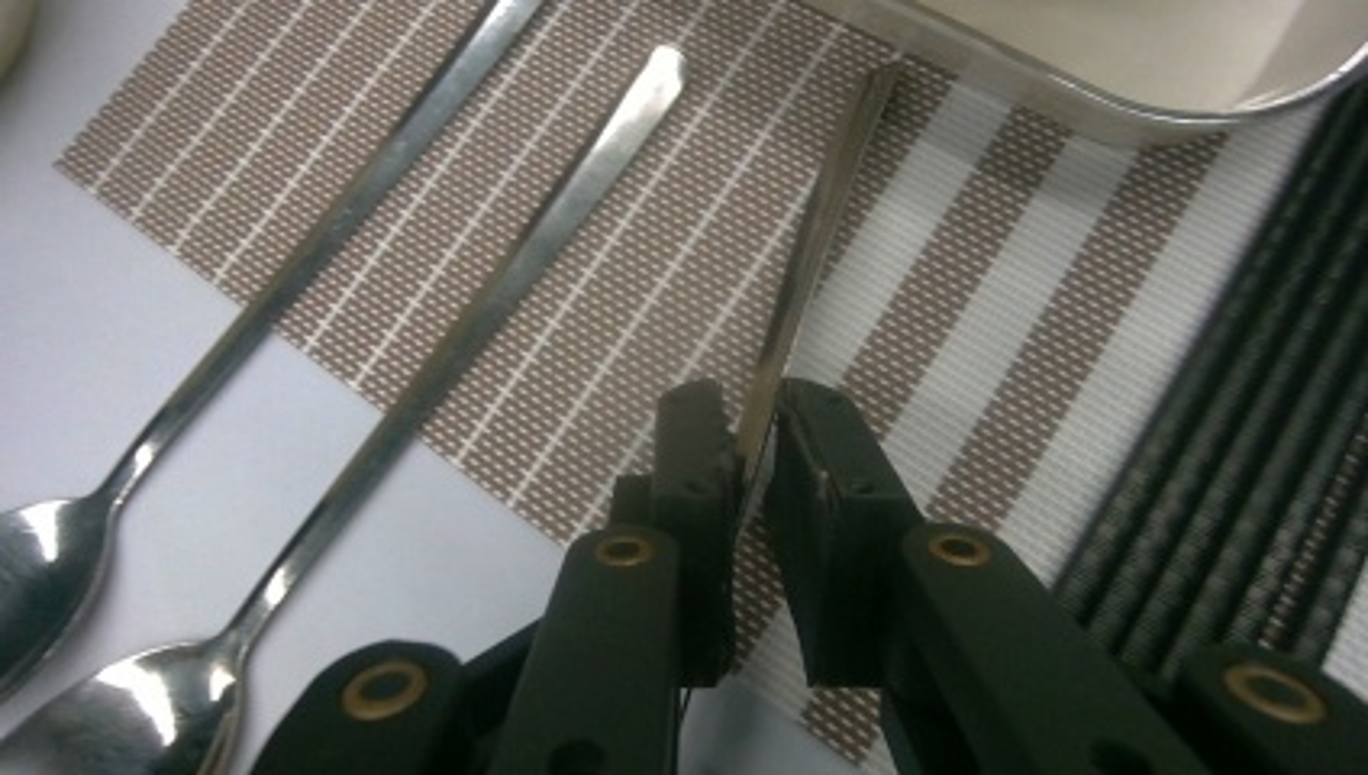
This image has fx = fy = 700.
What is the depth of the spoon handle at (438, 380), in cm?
12.8
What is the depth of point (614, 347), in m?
0.126
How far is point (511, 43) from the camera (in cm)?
14.2
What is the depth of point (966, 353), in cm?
11.9
